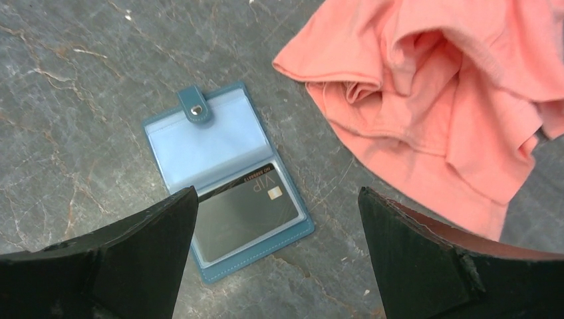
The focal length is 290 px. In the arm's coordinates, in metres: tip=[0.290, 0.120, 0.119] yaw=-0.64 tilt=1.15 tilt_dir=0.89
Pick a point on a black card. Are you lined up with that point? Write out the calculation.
Black card: pixel (247, 209)
Where the gripper would land if lowered straight down: (269, 209)
Error right in the picture ≈ -0.018 m
Error up in the picture ≈ 0.001 m
Picture right, in the arm's axes = (cos(yaw), sin(yaw)) = (cos(-0.64), sin(-0.64)) = (0.802, -0.597)
Picture up, in the arm's axes = (-sin(yaw), cos(yaw)) = (0.597, 0.802)
Move = error right × picture right + error up × picture up = -0.018 × (0.802, -0.597) + 0.001 × (0.597, 0.802) = (-0.014, 0.012) m
Goal = tip + move = (0.290, 0.120) + (-0.014, 0.012) = (0.276, 0.132) m
Distance to move = √((-0.014)² + 0.012²) = 0.018 m
Lined up (within 0.02 m)? 0.018 < 0.02, so yes
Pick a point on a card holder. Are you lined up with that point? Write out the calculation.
Card holder: pixel (214, 151)
Where the gripper would land if lowered straight down: (269, 209)
Error right in the picture ≈ -0.049 m
Error up in the picture ≈ 0.051 m
Picture right, in the arm's axes = (cos(yaw), sin(yaw)) = (cos(-0.64), sin(-0.64)) = (0.802, -0.597)
Picture up, in the arm's axes = (-sin(yaw), cos(yaw)) = (0.597, 0.802)
Move = error right × picture right + error up × picture up = -0.049 × (0.802, -0.597) + 0.051 × (0.597, 0.802) = (-0.009, 0.070) m
Goal = tip + move = (0.290, 0.120) + (-0.009, 0.070) = (0.281, 0.190) m
Distance to move = √((-0.009)² + 0.070²) = 0.071 m
Lined up (within 0.02 m)? 0.071 ≥ 0.02, so no
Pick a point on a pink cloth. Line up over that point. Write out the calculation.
Pink cloth: pixel (431, 74)
Where the gripper would land if lowered straight down: (269, 209)
Error right in the picture ≈ 0.150 m
Error up in the picture ≈ 0.124 m
Picture right, in the arm's axes = (cos(yaw), sin(yaw)) = (cos(-0.64), sin(-0.64)) = (0.802, -0.597)
Picture up, in the arm's axes = (-sin(yaw), cos(yaw)) = (0.597, 0.802)
Move = error right × picture right + error up × picture up = 0.150 × (0.802, -0.597) + 0.124 × (0.597, 0.802) = (0.194, 0.010) m
Goal = tip + move = (0.290, 0.120) + (0.194, 0.010) = (0.484, 0.130) m
Distance to move = √(0.194² + 0.010²) = 0.194 m
Lined up before the move (within 0.02 m)? 0.194 ≥ 0.02, so no
